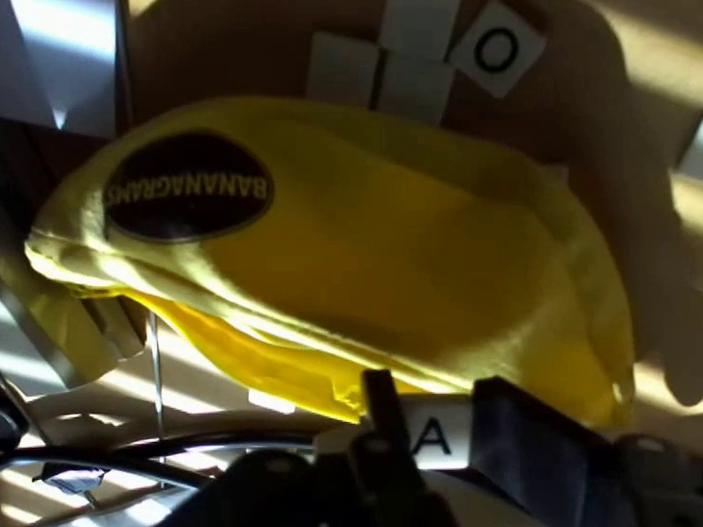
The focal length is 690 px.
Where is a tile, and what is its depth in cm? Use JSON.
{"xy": [498, 48], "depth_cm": 18.2}
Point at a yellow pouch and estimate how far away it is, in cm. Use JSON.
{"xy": [343, 240], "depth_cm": 18.7}
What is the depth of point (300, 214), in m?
0.186
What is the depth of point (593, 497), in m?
0.103
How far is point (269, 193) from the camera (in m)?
0.185
